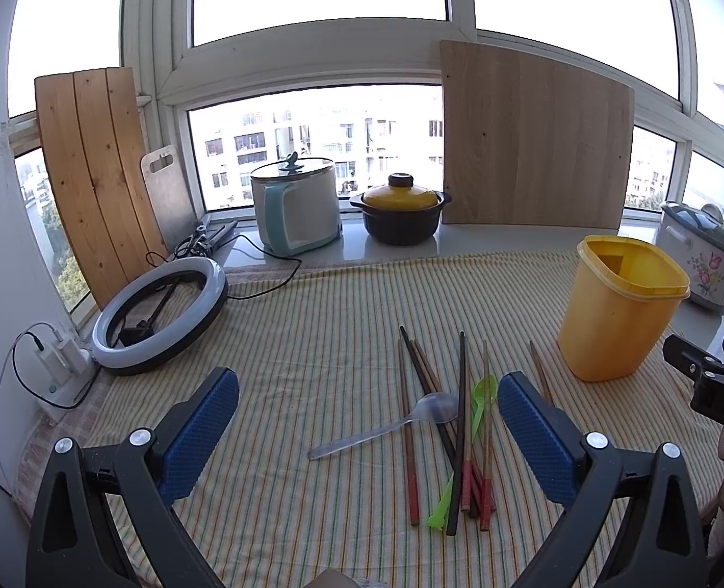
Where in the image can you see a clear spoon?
(390,425)

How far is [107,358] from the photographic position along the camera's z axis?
29.6 centimetres

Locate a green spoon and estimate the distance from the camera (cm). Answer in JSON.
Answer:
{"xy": [474, 420], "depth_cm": 26.9}

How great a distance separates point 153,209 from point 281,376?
17.76 inches

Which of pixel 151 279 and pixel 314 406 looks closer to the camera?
pixel 314 406

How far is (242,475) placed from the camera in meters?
0.23

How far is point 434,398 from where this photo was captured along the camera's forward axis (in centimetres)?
29.6

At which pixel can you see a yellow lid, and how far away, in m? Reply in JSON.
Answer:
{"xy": [399, 198], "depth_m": 0.535}

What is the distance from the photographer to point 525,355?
1.093 feet

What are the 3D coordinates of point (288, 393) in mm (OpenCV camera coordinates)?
(-76, 104, 311)

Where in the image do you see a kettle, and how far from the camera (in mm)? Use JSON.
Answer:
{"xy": [298, 206], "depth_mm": 500}

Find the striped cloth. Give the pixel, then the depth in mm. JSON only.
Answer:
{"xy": [313, 349], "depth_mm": 365}

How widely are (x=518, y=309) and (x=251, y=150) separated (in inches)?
25.32

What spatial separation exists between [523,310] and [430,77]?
49.2 centimetres

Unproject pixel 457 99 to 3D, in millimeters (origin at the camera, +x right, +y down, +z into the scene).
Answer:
(187, -381, 511)

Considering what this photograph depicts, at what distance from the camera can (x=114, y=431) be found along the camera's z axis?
24.8 centimetres

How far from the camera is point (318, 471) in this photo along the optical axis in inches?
9.40

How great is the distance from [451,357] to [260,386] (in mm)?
214

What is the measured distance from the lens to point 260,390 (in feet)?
1.03

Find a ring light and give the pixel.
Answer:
(160, 313)

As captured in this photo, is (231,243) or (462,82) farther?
(231,243)

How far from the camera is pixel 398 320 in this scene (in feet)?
1.31
